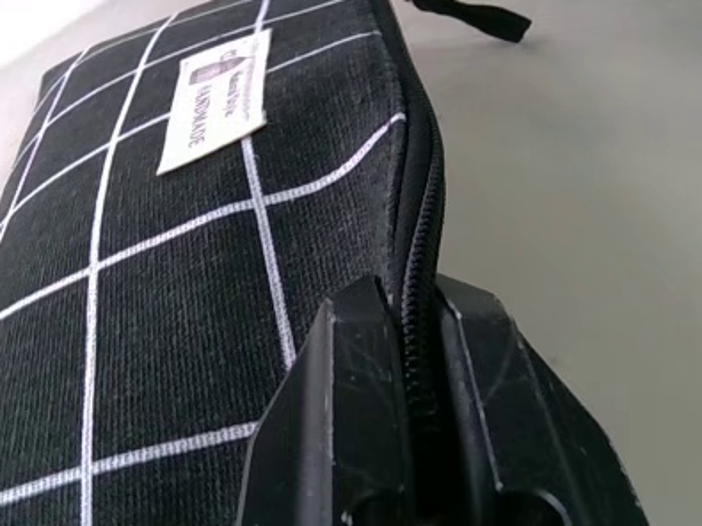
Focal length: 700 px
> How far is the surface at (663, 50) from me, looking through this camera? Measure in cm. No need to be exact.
Roughly 26 centimeters from the viewpoint.
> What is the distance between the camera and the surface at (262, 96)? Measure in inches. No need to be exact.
The camera is 6 inches from the surface at (262, 96).
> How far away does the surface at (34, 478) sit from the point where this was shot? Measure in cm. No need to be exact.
I'd say 11 centimeters.
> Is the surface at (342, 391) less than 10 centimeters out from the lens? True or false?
true
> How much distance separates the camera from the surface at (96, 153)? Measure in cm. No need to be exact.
18 centimeters, roughly.
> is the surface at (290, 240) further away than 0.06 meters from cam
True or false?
true
